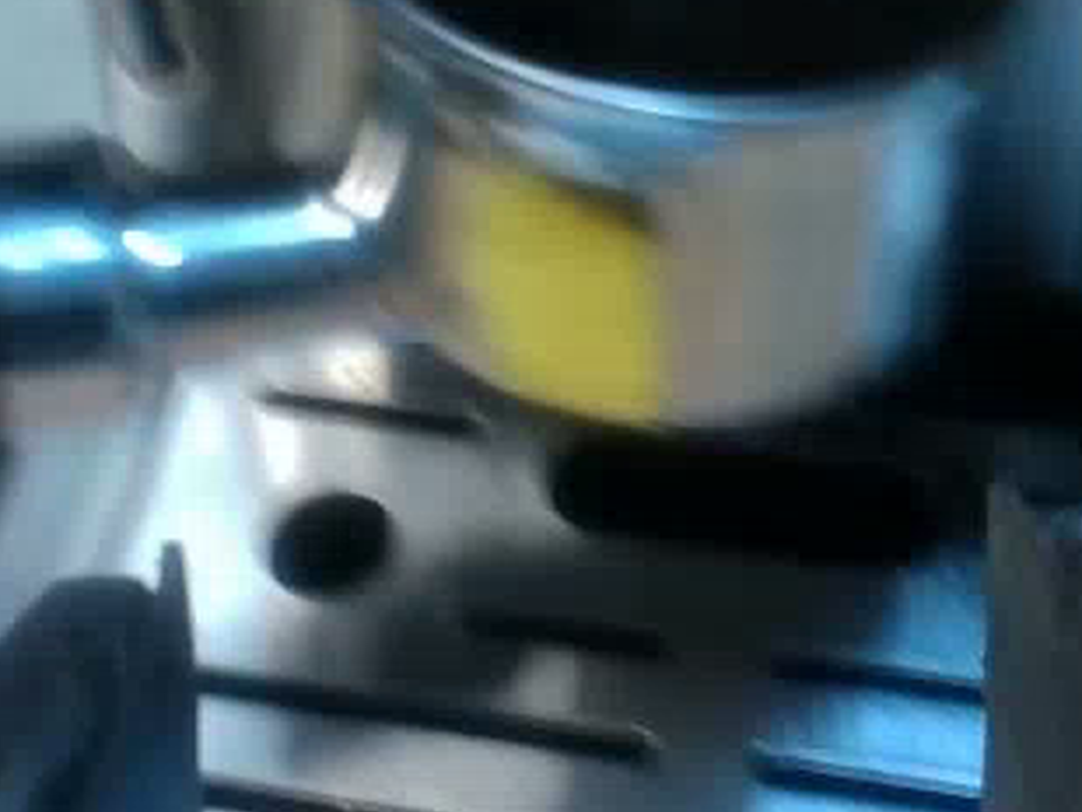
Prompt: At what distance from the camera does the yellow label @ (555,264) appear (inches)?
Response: 7.9

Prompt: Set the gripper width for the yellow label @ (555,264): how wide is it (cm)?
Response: 2.0

